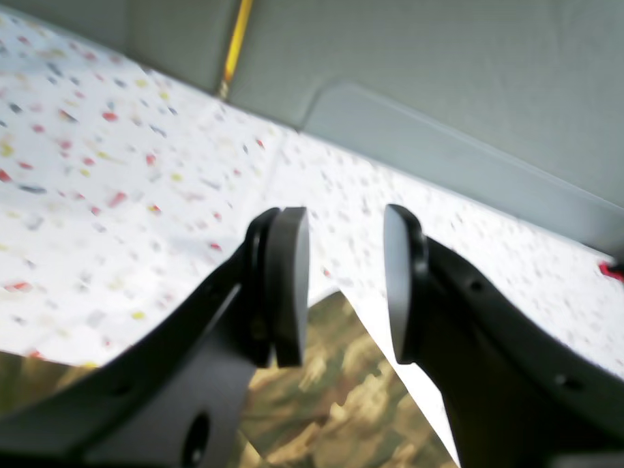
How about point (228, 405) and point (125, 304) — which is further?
point (125, 304)

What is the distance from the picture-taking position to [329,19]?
400 millimetres

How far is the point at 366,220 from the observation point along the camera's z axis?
19.26 inches

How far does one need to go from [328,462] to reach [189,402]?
0.318 m

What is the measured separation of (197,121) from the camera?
18.36 inches

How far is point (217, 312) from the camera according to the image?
75 millimetres

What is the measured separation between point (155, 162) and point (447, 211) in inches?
15.63

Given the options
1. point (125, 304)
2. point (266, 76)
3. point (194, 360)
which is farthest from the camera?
point (266, 76)

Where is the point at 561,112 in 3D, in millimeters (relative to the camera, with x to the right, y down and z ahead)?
(309, -151, 438)

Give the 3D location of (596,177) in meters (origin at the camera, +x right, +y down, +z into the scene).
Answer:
(0.414, -0.083, 0.510)

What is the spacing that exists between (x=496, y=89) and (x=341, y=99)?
188mm

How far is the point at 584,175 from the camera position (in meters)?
0.511

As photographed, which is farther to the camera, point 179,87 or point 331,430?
point 179,87

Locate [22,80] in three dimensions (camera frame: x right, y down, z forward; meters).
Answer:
(-0.292, -0.155, 0.404)

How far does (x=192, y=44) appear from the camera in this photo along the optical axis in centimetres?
44.9

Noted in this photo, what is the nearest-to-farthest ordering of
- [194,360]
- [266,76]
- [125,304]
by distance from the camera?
[194,360] < [125,304] < [266,76]

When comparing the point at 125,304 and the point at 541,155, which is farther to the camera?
the point at 541,155

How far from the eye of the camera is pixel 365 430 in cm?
35.3

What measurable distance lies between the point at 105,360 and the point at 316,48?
1.227ft

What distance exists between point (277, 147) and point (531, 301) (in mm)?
424

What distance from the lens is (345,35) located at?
1.344 feet

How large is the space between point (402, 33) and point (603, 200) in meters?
0.419

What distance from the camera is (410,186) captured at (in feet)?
1.811
